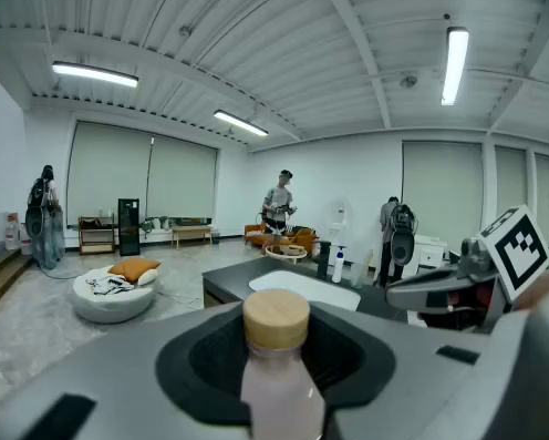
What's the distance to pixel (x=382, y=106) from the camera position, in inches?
74
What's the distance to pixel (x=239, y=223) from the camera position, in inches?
189
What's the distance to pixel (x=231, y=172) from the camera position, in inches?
173
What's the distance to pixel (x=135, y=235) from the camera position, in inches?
96
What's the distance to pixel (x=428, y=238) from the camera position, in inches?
79
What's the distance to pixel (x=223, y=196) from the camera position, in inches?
169
